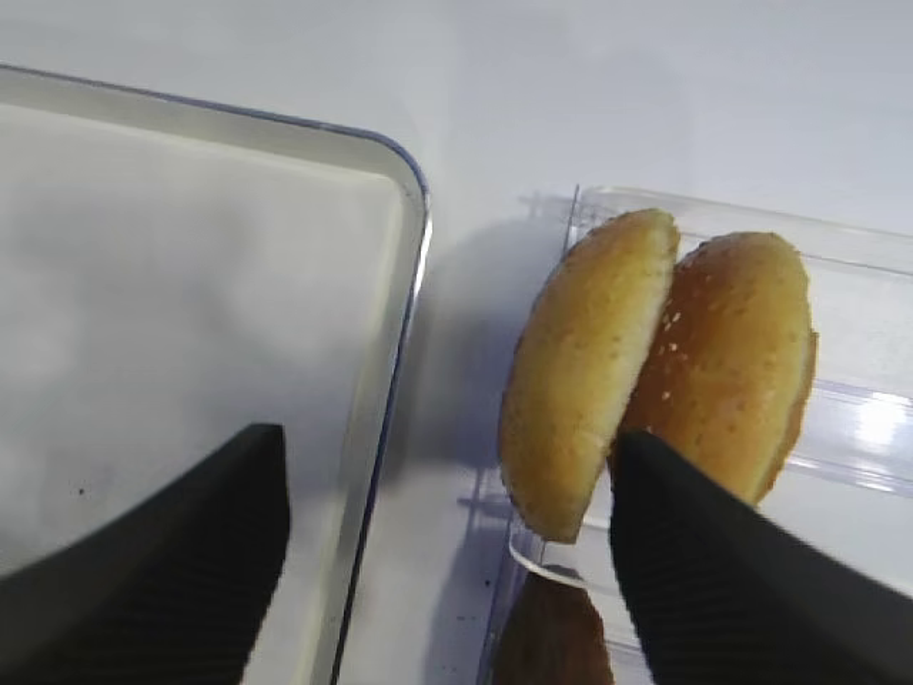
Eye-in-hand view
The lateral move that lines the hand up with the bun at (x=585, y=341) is 29mm to the right.
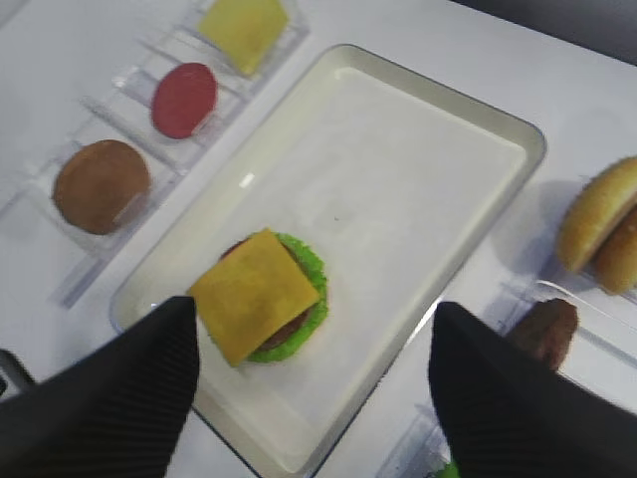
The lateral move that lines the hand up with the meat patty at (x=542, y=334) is 141mm to the right.
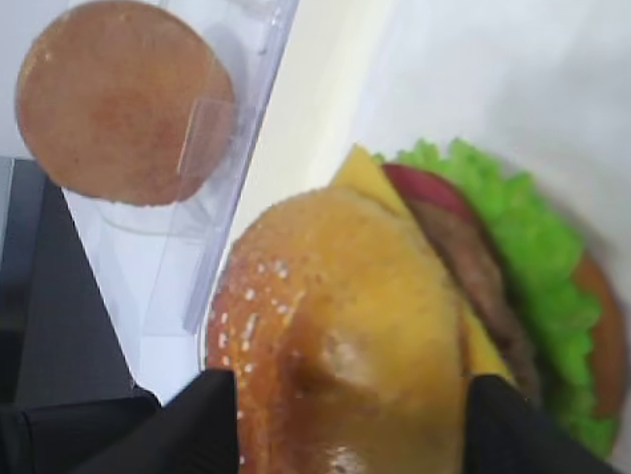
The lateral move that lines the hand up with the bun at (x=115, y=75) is 107mm to the left.
